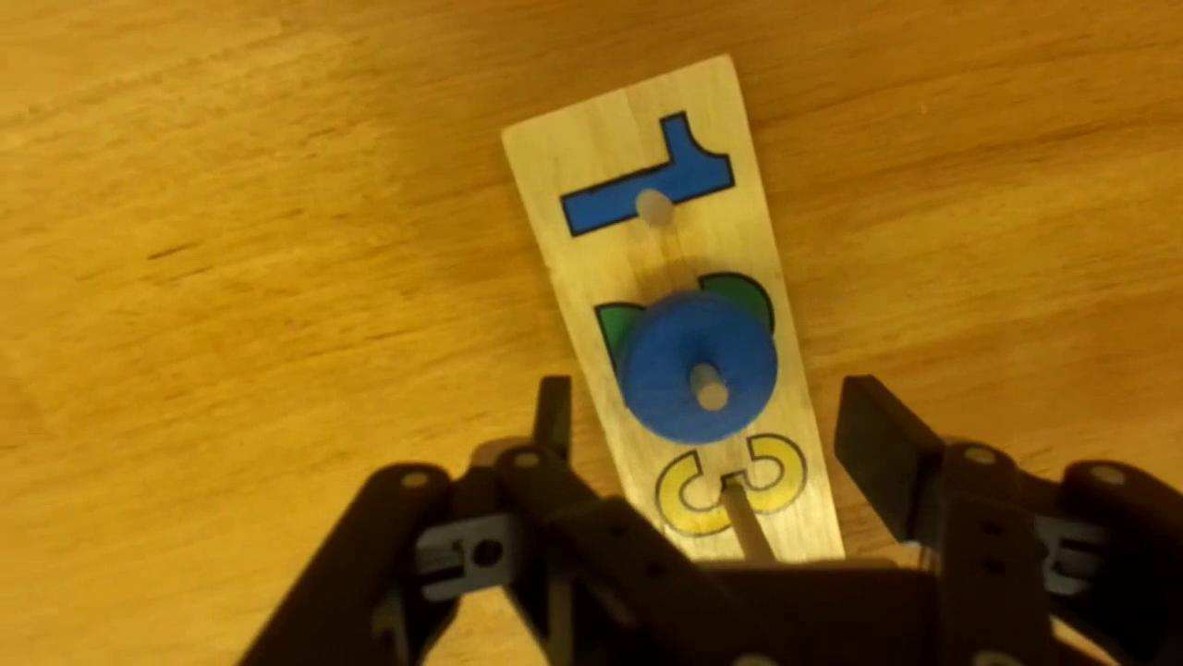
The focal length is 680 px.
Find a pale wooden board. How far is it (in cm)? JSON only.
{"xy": [585, 144], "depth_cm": 15.7}
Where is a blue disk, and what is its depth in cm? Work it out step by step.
Position in the image: (696, 329)
Endpoints: (628, 335), (765, 404)
Apparent size = √((765 - 628)² + (404 - 335)²) = 153 px
Physical size ≈ 3.8 cm
Distance = focal length · physical size / apparent size = 680 · 3.8 / 153 = 16.9 cm
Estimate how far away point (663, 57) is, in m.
0.155
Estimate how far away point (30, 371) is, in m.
0.172
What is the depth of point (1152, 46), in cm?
16.0
